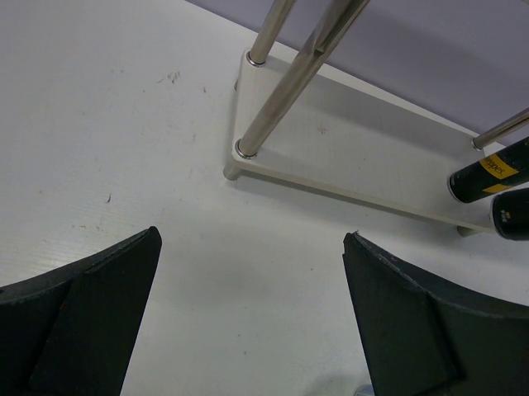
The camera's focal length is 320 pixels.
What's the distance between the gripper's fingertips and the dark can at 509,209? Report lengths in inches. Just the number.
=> 12.7
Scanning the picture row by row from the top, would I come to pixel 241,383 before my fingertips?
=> no
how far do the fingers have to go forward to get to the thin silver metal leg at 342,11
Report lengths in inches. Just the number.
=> 6.6
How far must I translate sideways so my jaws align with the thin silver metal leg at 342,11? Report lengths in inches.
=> 2.4 right
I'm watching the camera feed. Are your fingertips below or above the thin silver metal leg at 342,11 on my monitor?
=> below
